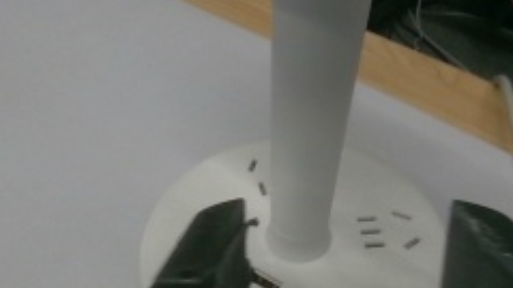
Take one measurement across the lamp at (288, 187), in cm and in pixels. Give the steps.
True size ≈ 10.1 cm
Edges: (168, 190), (413, 185)
Size in the image = √((413 − 168)² + (190 − 185)²) = 245 px
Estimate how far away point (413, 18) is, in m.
1.892
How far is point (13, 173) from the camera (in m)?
0.228
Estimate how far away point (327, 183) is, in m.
0.143
